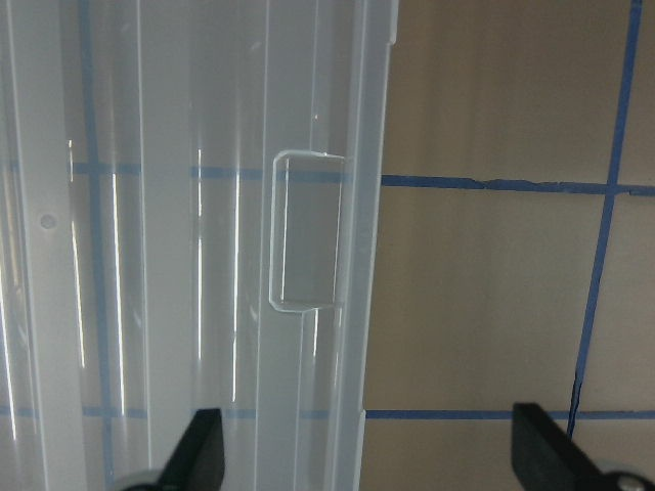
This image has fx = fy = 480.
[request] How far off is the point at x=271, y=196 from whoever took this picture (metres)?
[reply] It's roughly 0.434 metres from the lens.
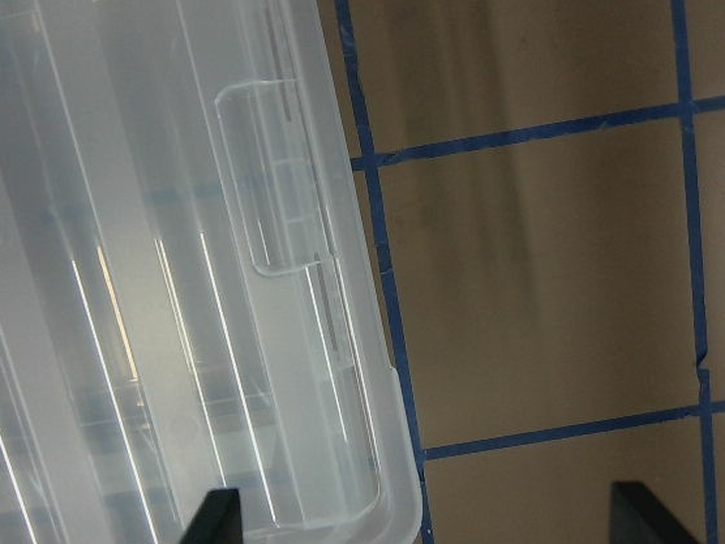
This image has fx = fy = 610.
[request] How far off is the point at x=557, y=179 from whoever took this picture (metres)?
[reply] It's roughly 0.454 metres from the lens.
